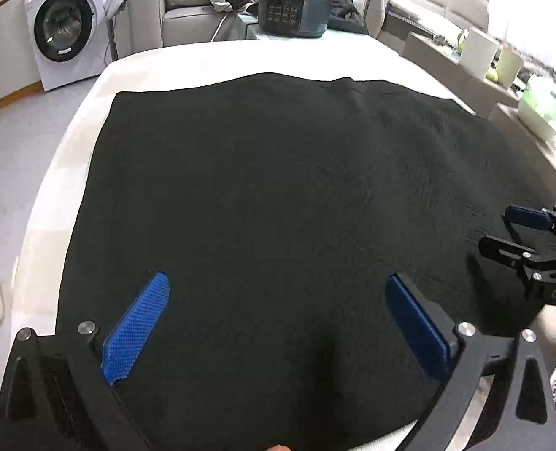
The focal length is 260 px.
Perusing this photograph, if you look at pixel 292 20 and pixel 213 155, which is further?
pixel 292 20

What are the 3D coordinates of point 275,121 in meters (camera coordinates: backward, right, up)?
(-0.254, -0.003, 0.107)

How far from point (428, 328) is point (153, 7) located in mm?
1726

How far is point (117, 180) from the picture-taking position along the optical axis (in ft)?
0.63

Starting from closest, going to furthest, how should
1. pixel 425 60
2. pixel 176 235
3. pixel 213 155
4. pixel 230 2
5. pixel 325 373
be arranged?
pixel 325 373 < pixel 176 235 < pixel 213 155 < pixel 425 60 < pixel 230 2

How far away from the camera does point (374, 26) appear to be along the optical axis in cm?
207.0

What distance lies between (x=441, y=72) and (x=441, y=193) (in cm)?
70.6

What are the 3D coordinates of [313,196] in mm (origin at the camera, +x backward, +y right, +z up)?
(-207, 29, 23)

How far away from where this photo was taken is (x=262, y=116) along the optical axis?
25.6 cm

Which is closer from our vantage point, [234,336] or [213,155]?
[234,336]

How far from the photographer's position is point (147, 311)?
0.10 metres

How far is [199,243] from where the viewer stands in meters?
0.17

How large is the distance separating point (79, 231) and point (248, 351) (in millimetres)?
154

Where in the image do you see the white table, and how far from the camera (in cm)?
(73, 152), 21.5 cm

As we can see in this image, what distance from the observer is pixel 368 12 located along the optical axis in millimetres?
2043

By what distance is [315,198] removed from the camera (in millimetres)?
206

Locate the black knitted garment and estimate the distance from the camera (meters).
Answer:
(284, 207), 0.197 meters

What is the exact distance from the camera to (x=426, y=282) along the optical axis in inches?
6.89

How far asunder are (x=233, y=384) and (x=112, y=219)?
146 millimetres
